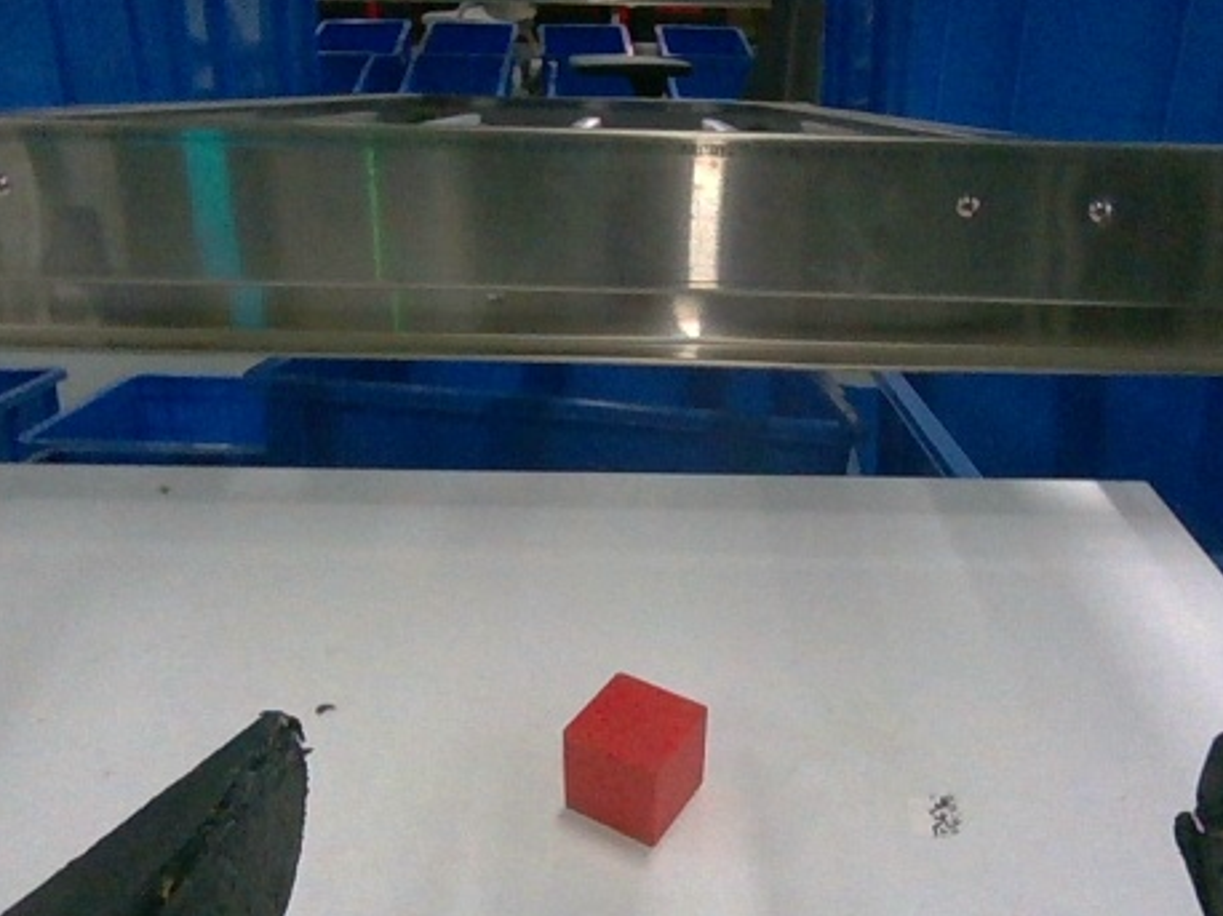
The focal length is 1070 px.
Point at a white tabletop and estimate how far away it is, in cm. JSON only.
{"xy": [447, 628], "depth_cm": 44.2}
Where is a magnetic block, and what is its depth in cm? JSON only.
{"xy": [636, 759], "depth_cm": 33.0}
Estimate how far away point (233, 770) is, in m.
0.087
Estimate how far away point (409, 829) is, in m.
0.348
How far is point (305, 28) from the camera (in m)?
1.164
